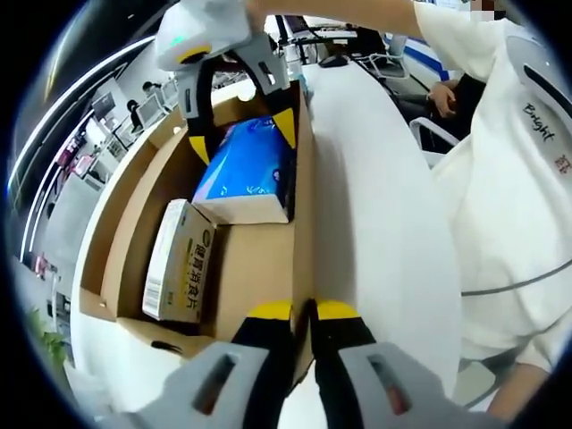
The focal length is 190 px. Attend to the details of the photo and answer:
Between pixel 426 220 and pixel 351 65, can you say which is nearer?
pixel 426 220

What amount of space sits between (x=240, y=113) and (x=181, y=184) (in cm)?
13.2

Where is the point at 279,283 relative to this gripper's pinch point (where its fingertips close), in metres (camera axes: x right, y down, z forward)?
(-0.016, 0.011, 0.043)

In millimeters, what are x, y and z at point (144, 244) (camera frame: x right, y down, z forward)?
(-151, 26, 136)

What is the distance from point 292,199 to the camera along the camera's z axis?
191 mm

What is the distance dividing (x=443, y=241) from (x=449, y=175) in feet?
0.34

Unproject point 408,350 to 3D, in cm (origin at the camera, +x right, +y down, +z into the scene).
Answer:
(9.5, 11.6, 11.2)

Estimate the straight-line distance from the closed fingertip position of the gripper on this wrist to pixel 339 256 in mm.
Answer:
66

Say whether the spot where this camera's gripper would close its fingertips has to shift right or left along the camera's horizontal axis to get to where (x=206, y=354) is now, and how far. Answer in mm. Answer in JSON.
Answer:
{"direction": "left", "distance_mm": 31}

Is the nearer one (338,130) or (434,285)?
(434,285)

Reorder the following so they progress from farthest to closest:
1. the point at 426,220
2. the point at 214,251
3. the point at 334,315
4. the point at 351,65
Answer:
1. the point at 351,65
2. the point at 214,251
3. the point at 426,220
4. the point at 334,315

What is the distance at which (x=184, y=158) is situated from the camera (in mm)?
198

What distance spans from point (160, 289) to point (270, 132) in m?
0.19

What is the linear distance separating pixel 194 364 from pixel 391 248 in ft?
0.58

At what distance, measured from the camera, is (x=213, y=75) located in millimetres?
145

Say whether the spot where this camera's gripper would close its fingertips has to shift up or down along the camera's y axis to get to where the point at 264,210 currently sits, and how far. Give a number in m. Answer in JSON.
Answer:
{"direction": "up", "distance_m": 0.057}

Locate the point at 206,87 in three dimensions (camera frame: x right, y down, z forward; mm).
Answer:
(-98, -137, 144)

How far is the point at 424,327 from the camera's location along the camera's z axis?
119 millimetres

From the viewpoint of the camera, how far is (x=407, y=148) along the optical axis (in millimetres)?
223

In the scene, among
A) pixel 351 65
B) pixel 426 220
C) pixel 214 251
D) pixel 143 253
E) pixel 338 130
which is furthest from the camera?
pixel 351 65

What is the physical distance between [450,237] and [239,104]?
1.033ft

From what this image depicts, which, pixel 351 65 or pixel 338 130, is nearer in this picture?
pixel 338 130

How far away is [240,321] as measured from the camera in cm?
15.6

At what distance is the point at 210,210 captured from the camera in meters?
0.18

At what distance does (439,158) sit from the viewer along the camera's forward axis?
12.31 inches

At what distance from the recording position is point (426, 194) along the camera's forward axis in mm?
183

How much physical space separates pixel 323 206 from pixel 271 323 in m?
0.15
